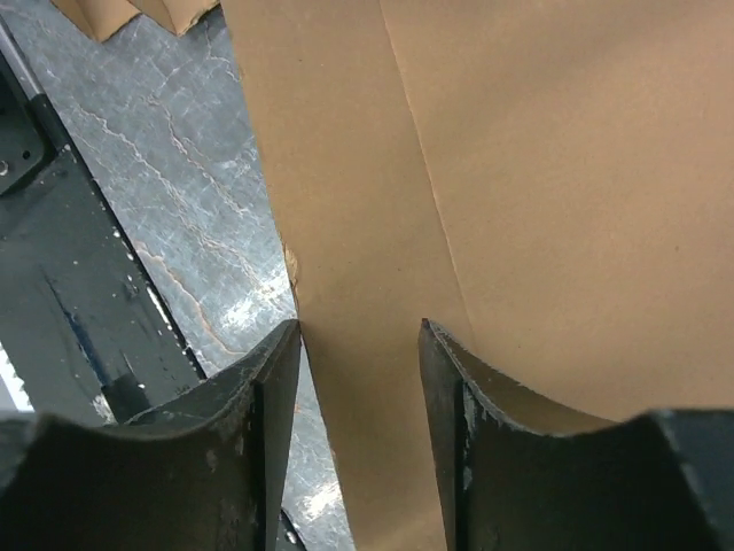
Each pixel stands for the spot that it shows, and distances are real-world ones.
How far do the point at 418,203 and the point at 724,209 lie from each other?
0.113 metres

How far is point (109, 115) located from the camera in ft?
1.000

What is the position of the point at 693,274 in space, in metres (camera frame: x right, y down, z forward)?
(0.122, 0.000, 0.164)

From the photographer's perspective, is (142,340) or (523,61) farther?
(142,340)

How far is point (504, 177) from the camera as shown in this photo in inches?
6.77

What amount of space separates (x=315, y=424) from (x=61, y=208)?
229 millimetres

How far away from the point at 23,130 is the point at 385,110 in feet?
0.934

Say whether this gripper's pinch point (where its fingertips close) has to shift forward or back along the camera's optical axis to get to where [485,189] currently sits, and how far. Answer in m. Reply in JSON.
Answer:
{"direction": "forward", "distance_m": 0.022}

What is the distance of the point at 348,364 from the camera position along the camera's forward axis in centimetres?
15.3

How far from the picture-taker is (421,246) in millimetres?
165

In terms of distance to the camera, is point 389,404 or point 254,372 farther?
point 389,404

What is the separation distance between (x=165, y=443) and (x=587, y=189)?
17.0cm

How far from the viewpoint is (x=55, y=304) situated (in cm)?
30.1

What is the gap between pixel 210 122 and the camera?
28.8cm

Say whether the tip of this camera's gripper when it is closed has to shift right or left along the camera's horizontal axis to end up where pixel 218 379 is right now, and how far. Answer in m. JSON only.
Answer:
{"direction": "left", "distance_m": 0.030}

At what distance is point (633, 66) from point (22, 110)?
0.372m

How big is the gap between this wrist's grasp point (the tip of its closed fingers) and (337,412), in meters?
0.029

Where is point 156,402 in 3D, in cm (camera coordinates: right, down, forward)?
(-13.2, 8.0, 28.2)

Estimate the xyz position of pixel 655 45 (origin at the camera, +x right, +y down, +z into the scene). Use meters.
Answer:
(0.111, -0.088, 0.169)

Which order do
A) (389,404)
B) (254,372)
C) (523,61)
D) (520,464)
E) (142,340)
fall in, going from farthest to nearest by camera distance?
(142,340)
(523,61)
(389,404)
(254,372)
(520,464)

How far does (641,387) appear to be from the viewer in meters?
0.164

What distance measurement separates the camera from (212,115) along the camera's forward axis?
0.288 metres

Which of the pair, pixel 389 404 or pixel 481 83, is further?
pixel 481 83

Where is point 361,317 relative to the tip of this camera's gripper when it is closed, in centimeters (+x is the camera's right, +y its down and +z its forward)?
(0.1, -0.4, 0.6)

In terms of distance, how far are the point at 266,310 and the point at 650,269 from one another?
0.198 meters

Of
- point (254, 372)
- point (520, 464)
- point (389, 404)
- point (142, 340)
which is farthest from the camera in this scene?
point (142, 340)

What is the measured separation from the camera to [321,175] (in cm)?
16.2
